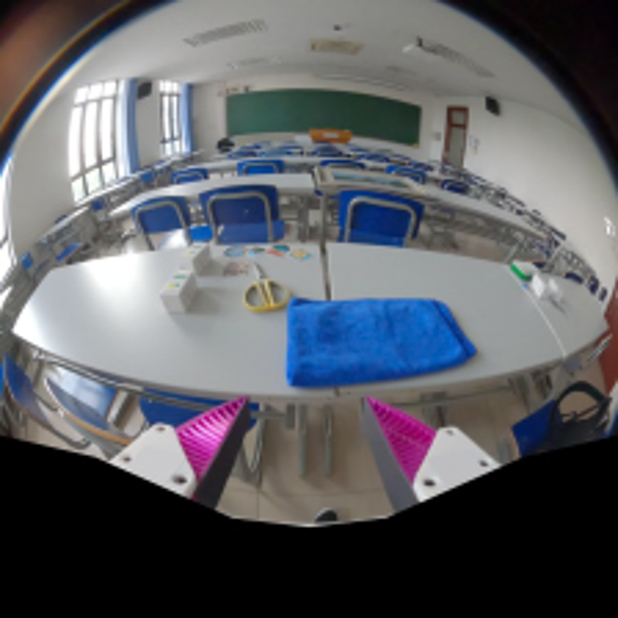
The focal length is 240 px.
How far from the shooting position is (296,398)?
0.29 meters

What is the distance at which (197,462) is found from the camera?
0.241 ft

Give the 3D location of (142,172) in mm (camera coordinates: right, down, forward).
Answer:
(-2843, -2304, 2819)

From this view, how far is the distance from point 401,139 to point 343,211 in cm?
706.0

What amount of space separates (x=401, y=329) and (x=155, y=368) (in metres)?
0.38

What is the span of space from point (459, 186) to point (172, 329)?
8.109 feet

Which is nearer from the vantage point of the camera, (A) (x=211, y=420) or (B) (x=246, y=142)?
(A) (x=211, y=420)

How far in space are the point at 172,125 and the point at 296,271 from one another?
7002 mm

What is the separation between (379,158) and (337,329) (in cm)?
277.6

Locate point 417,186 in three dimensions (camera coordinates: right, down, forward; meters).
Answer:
(0.638, -0.716, 1.185)

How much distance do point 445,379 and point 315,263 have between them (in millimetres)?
348

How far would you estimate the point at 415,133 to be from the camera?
5.38 meters

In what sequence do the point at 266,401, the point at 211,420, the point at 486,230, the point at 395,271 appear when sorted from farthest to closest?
the point at 486,230, the point at 395,271, the point at 266,401, the point at 211,420

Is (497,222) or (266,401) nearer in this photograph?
(266,401)

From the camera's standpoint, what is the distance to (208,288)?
447mm

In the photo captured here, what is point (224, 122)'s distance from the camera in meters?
4.96

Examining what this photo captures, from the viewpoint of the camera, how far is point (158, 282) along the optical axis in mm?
460

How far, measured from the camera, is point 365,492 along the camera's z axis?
2.444 feet

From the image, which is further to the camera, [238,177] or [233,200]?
[238,177]

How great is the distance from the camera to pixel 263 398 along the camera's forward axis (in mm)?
292

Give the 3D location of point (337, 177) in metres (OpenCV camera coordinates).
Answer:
(0.149, -0.681, 1.130)

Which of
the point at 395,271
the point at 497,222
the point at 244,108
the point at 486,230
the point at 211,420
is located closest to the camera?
the point at 211,420

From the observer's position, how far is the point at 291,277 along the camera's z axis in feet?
1.57
